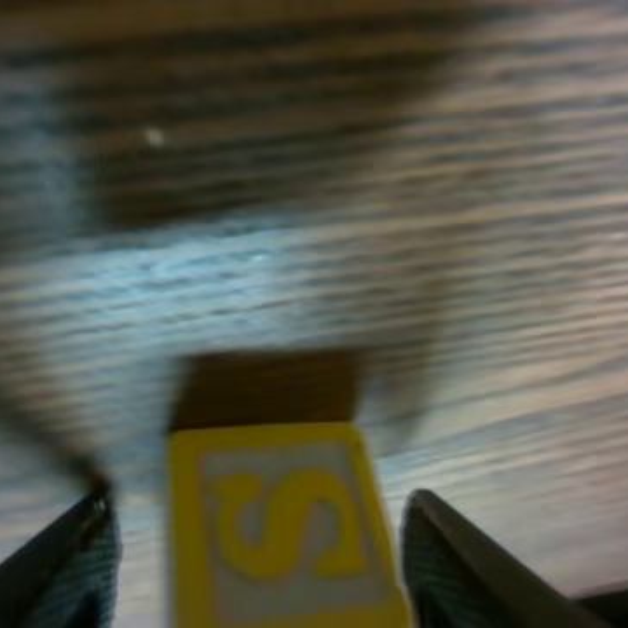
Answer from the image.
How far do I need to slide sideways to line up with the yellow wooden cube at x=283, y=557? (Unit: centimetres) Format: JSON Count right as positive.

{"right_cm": 0.4}

